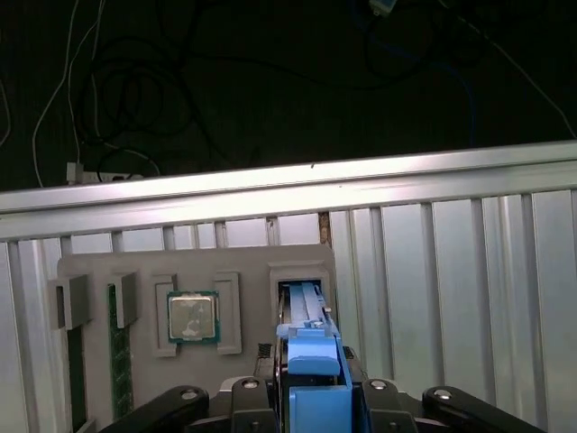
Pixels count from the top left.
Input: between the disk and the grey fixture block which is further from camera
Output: grey fixture block
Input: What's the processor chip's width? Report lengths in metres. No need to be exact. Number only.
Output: 0.04
